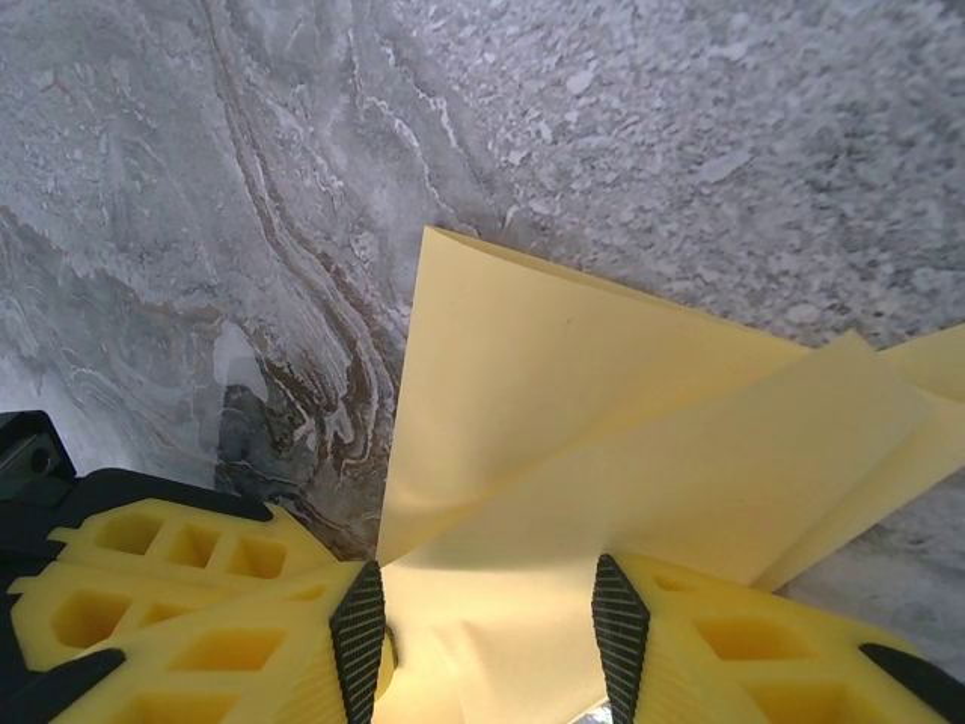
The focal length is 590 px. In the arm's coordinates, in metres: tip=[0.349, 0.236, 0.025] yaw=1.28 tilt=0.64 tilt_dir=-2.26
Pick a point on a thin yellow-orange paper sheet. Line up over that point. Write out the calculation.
Thin yellow-orange paper sheet: at (584, 415)
Going straight down, the gripper lands at: (517, 563)
Error right in the image: about 0.012 m
Error up in the image: about 0.027 m
Image right, in the arm's axes = (cos(yaw), sin(yaw)) = (cos(1.28), sin(1.28)) = (0.287, 0.958)
Image up, in the arm's axes = (-sin(yaw), cos(yaw)) = (-0.958, 0.287)
Move = error right * image right + error up * image up = 0.012 * (0.287, 0.958) + 0.027 * (-0.958, 0.287) = (-0.022, 0.019) m
Target = tip + move = (0.349, 0.236) + (-0.022, 0.019) = (0.327, 0.255) m
Length of the move = sqrt((-0.022)^2 + 0.019^2) = 0.029 m
Lined up already (within 0.02 m)? 0.029 >= 0.02, so no
